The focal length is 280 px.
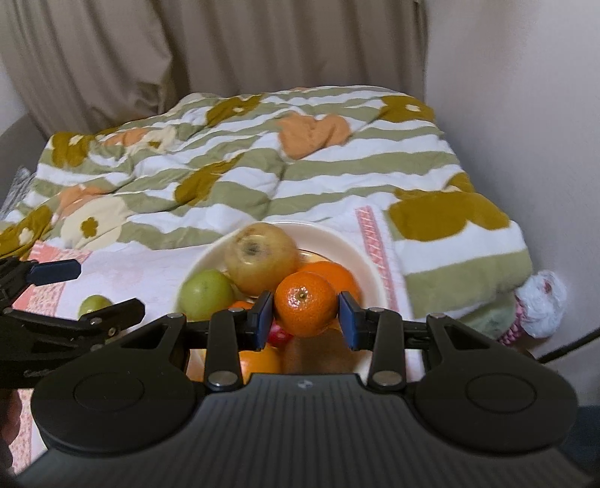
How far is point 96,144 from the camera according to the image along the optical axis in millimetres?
839

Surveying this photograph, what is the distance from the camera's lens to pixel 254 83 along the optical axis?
3.916 ft

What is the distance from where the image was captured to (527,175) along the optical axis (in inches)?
21.27

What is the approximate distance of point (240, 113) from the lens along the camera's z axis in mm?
1007

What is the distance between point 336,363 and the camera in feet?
0.60

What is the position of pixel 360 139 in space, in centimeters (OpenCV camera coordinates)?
(16.1, -26.0, 75.8)

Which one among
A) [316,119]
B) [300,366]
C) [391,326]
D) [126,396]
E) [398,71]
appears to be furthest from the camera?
[398,71]

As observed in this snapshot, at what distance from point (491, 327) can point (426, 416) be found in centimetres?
56.7

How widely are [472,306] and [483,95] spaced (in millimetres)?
654

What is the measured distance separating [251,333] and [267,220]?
51.5 centimetres

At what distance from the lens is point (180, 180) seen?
28.74 inches

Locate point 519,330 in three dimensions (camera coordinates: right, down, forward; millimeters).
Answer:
(532, 245, 509)

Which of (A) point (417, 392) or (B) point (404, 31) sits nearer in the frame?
(A) point (417, 392)

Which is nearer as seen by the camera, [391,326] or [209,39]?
[391,326]

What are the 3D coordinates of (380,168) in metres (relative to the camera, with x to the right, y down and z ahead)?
(0.190, -0.156, 0.669)

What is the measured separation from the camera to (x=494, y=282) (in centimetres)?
37.0

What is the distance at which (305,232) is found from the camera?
291 millimetres

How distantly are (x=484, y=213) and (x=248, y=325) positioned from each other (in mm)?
452

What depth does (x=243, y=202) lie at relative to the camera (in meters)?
0.61

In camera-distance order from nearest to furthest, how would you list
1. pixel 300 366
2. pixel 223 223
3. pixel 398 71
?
pixel 300 366, pixel 223 223, pixel 398 71

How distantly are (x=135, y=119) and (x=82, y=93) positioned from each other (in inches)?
14.24

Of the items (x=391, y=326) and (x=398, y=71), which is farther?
(x=398, y=71)

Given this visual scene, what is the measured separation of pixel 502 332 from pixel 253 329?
2.015 ft
